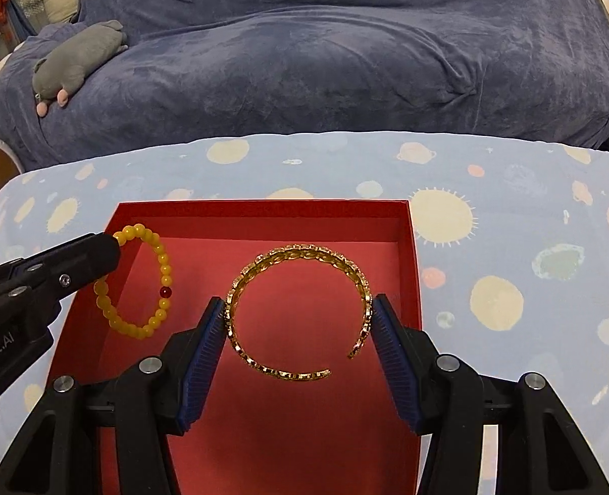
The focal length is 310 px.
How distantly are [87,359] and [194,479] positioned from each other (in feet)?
0.41

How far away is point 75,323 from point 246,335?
136 mm

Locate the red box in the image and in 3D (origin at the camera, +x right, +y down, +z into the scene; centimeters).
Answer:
(266, 206), at (-2.7, -2.9, 22.5)

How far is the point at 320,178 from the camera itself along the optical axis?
0.978ft

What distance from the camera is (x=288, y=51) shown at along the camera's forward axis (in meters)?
0.64

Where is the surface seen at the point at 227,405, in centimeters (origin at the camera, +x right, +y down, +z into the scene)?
(-5.0, 10.7, 18.8)

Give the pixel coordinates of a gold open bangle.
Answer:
[297,311]

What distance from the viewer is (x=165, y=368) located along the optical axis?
0.07 metres

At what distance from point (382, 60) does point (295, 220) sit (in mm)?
582

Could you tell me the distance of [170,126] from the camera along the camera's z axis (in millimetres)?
744

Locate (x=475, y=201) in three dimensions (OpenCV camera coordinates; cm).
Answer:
(15.9, -4.1, 25.8)

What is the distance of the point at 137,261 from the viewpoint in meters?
0.26

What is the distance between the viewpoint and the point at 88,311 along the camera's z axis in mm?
204

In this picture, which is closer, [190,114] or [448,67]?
[448,67]

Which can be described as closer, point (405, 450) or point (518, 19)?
point (405, 450)

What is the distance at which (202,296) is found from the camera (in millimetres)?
237

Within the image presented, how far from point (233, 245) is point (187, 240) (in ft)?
0.15

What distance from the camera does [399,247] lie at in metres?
0.23

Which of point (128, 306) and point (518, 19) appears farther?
point (518, 19)
